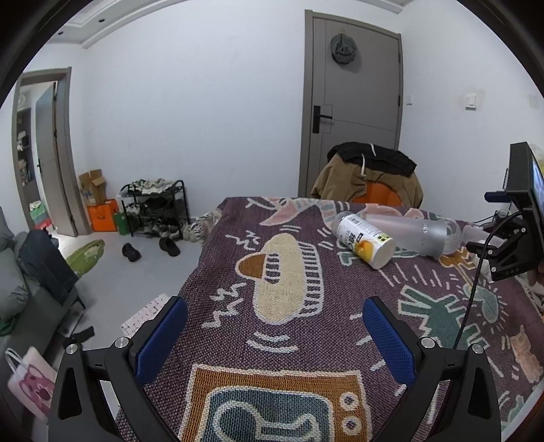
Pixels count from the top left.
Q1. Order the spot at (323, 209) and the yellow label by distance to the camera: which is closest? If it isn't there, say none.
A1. The yellow label

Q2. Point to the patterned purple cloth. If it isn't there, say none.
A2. (292, 340)

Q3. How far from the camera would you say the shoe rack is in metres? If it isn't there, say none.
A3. About 1.633 meters

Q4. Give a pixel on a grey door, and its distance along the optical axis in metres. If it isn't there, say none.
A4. (357, 102), 1.352 meters

